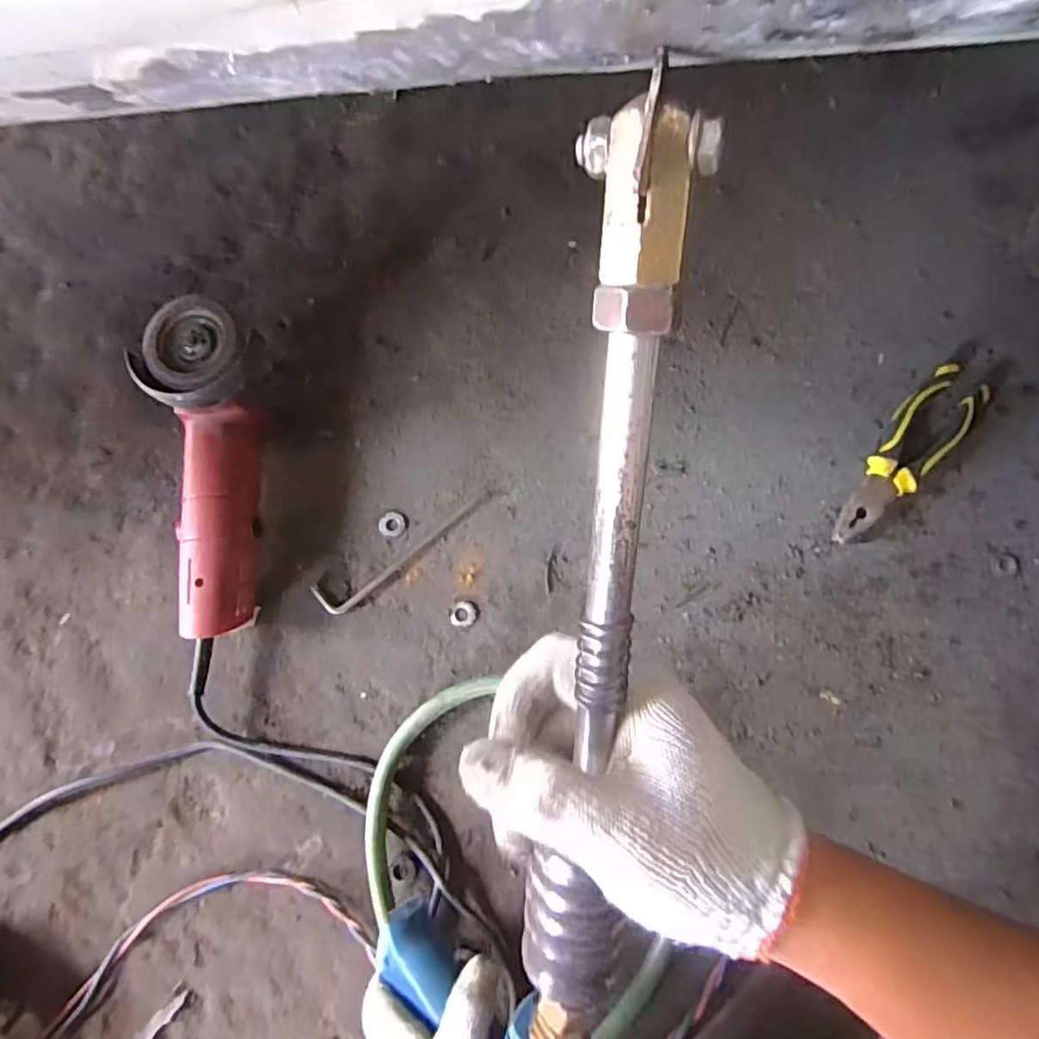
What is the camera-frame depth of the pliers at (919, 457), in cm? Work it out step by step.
Edge pixels: (976, 382), (837, 544)
Physical size parallel to the image plane ≈ 19.3 cm
Apparent size = √((976 - 837)² + (544 - 382)²) = 213 px
Focal length ≈ 620 px
Distance = focal length · physical size / apparent size = 620 · 19.3 / 213 = 56.2 cm
